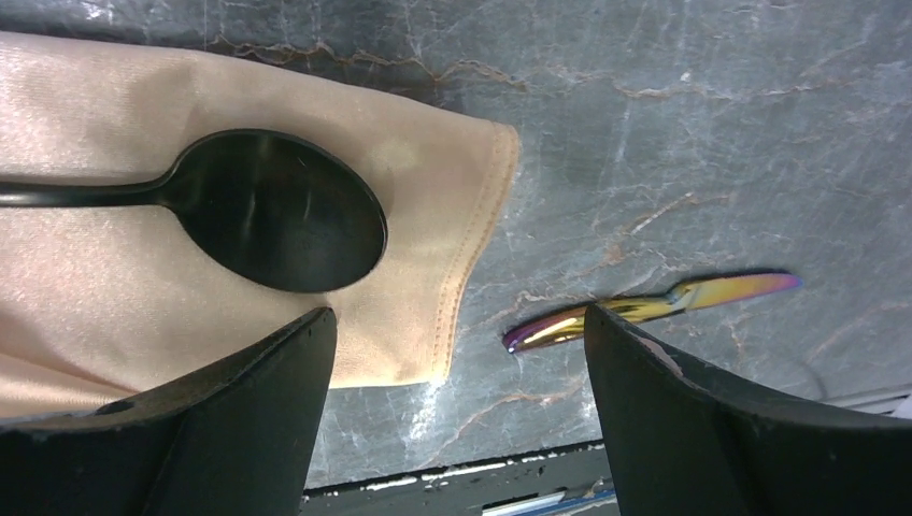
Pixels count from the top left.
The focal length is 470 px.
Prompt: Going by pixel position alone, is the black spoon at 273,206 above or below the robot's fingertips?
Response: In the picture, the black spoon at 273,206 is above the robot's fingertips.

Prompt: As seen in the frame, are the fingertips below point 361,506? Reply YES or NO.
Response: NO.

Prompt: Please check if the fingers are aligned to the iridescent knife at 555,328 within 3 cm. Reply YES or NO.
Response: NO.

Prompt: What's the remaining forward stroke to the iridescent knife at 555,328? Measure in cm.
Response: About 3.0 cm.

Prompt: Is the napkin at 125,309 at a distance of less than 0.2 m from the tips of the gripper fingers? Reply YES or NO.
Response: YES.

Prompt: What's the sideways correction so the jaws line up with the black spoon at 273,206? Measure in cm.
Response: Around 4.4 cm left.

